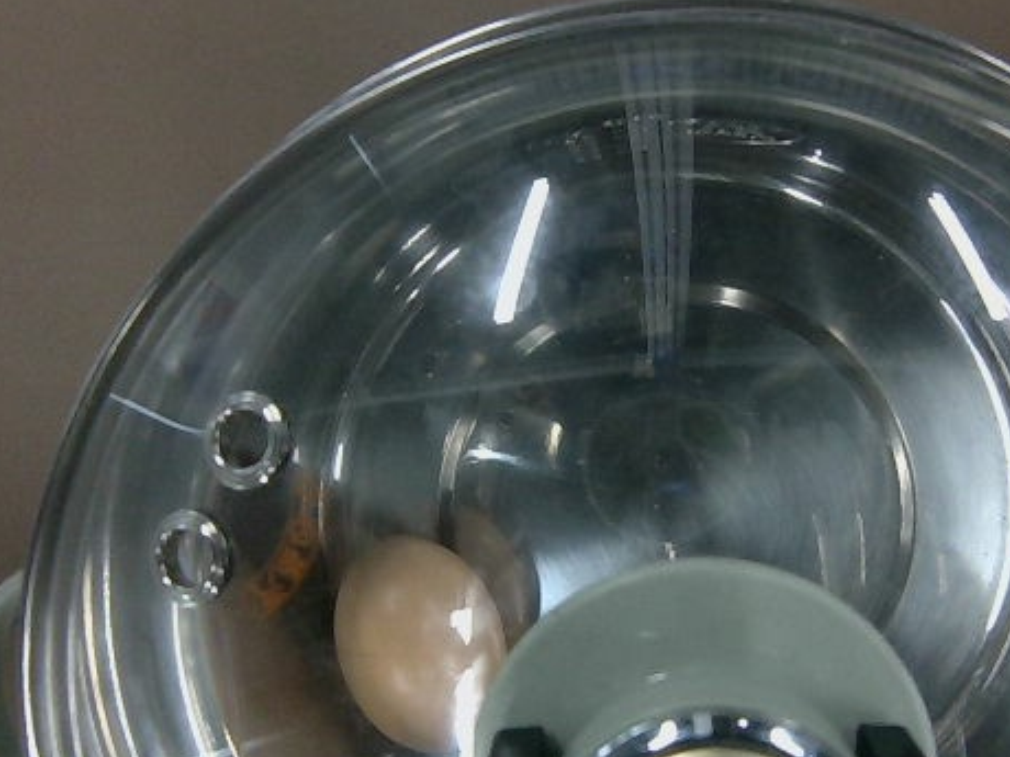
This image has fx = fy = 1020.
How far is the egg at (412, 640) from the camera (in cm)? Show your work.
True size ≈ 4.6 cm
Edge pixels: (378, 725), (450, 550)
Size in pixels = √((450 - 378)² + (725 - 550)²) = 189 px
Depth = focal length · true size / size in pixels = 1020 · 4.6 / 189 = 24.8 cm
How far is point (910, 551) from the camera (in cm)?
28.2
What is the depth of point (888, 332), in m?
0.264
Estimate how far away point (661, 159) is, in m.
0.226
